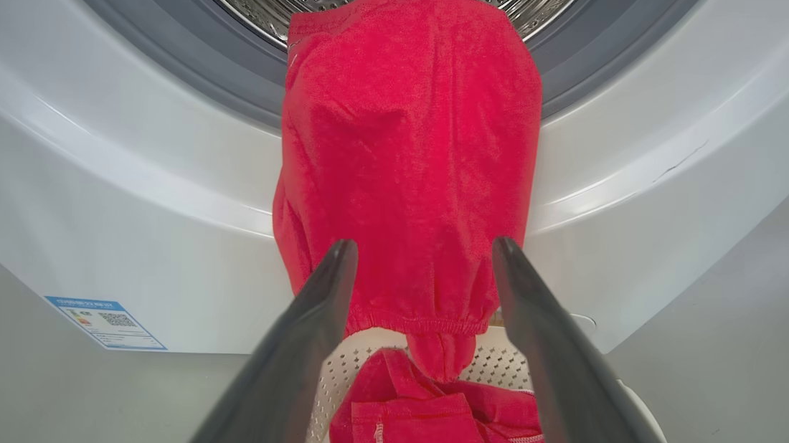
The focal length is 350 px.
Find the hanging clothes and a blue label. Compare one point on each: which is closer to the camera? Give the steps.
Hanging clothes: at (408, 141), depth ≈ 17.7 cm
Blue label: at (104, 321), depth ≈ 34.9 cm
Comparison: 17.7 < 34.9
Answer: hanging clothes
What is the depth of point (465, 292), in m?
0.221
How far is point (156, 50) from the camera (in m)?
0.177
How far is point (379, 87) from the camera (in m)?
0.168
